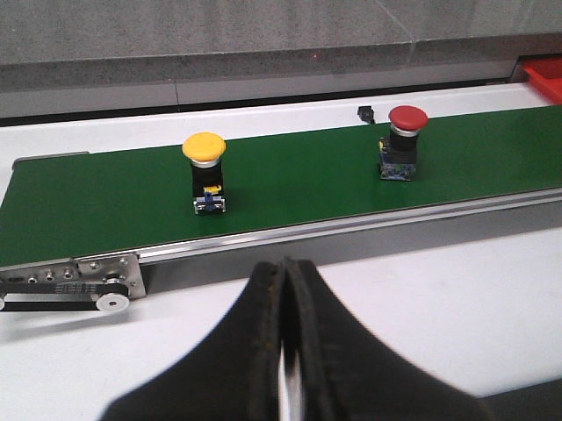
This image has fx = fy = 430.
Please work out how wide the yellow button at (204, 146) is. Close to 1.5 inches.
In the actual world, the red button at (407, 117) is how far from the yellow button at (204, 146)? Around 7.8 inches, point to point.
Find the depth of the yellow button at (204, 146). 15.3 inches from the camera.
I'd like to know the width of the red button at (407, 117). Close to 1.5 inches.
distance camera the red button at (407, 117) Roughly 16.7 inches.
